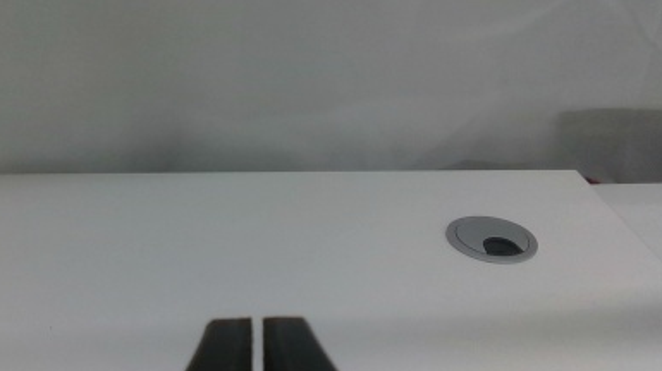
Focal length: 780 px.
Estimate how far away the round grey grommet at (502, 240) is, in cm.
49.7
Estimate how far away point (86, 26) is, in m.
0.555
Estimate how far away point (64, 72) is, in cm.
56.9
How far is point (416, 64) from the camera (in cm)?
61.0
